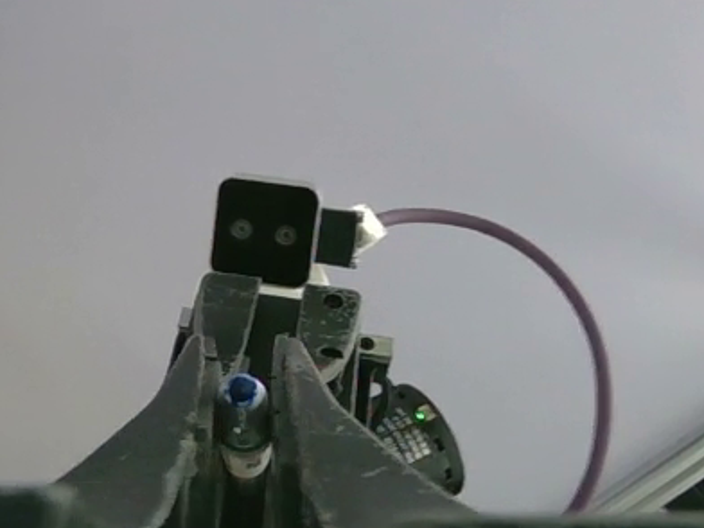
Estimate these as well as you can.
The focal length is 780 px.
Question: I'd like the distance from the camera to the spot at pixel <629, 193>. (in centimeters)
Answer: 83.1 centimeters

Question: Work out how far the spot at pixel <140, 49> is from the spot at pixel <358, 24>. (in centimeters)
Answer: 21.3 centimeters

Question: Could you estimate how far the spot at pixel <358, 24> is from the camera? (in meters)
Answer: 0.760 meters

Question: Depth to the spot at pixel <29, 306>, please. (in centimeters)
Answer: 72.8 centimeters

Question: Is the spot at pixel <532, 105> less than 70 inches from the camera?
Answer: yep

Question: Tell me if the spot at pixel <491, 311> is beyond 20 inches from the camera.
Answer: yep

